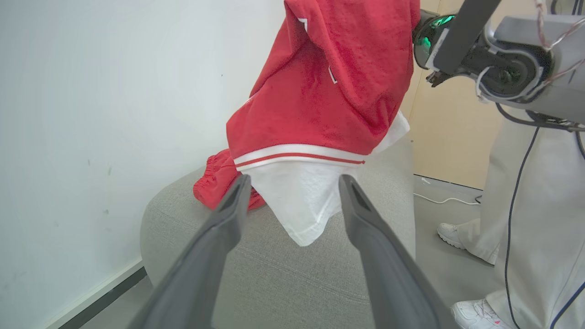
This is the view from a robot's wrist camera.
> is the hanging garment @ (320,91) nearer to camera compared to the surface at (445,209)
yes
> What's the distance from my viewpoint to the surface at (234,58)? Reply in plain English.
The range from the camera to the surface at (234,58) is 29.5 inches.
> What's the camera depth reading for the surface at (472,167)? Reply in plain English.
Seen from the camera, the surface at (472,167) lies at a depth of 52.1 inches.
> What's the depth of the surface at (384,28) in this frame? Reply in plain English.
From the look of it, the surface at (384,28) is 7.5 inches from the camera.
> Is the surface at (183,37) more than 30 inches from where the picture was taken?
no
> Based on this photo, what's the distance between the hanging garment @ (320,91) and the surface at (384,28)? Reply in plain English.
Measured point to point, the hanging garment @ (320,91) and the surface at (384,28) are 3.0 inches apart.
